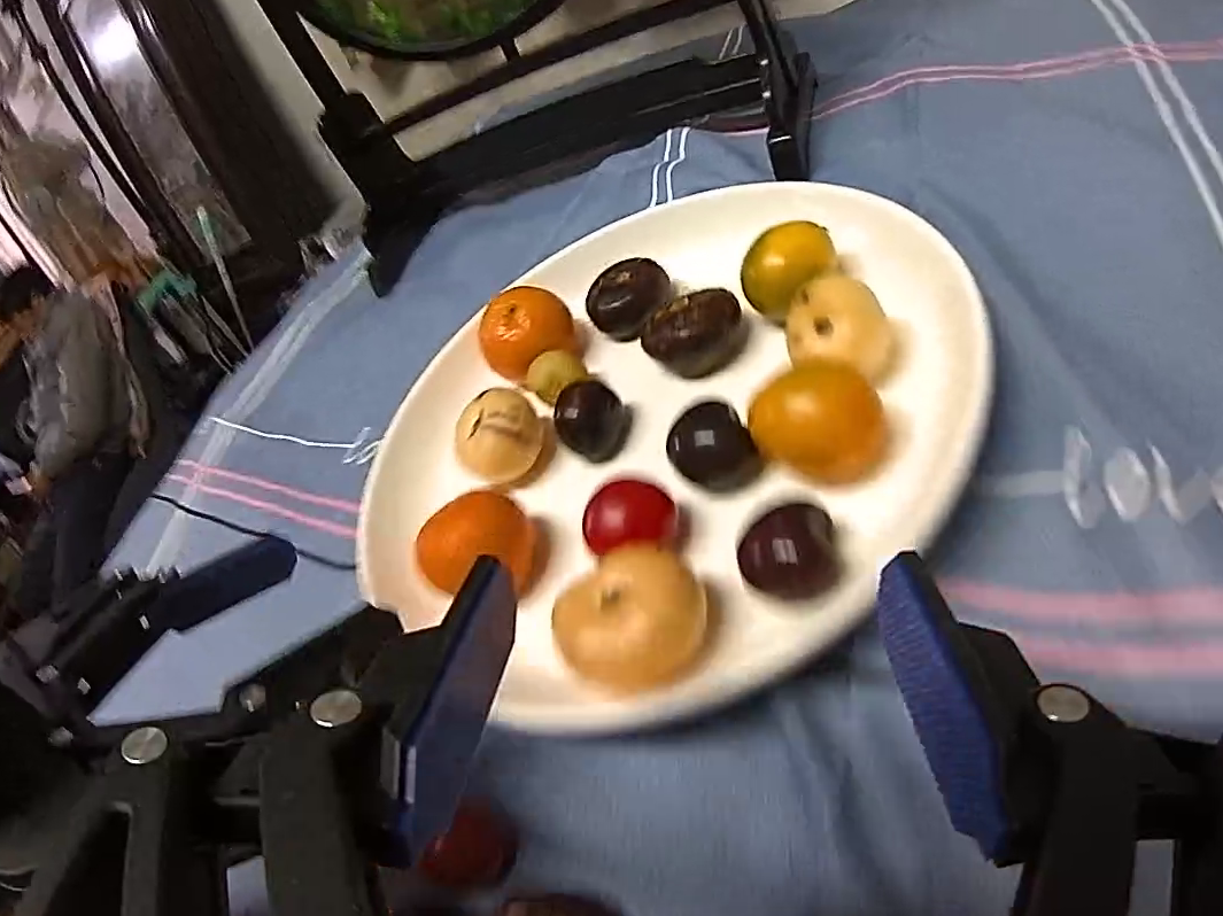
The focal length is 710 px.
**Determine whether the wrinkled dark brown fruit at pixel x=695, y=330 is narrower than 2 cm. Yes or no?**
No

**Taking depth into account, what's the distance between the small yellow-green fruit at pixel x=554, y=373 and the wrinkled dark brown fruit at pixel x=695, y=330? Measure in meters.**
0.06 m

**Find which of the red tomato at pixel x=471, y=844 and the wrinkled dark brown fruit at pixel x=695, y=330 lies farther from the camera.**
The wrinkled dark brown fruit

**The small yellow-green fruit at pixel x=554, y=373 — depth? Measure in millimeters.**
289 mm

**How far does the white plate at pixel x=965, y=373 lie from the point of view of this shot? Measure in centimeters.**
20 cm

